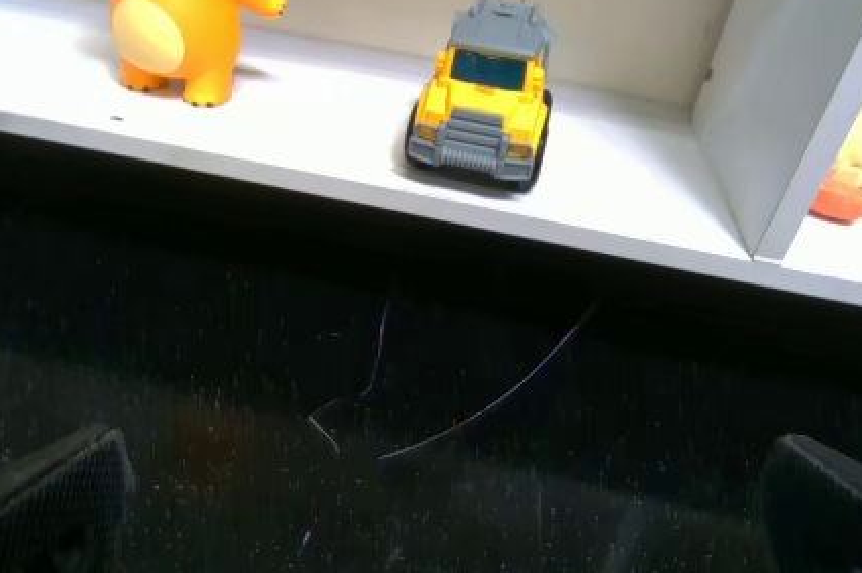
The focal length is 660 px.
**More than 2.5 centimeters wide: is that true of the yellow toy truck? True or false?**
true

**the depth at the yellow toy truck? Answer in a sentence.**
That's 28.0 centimeters.

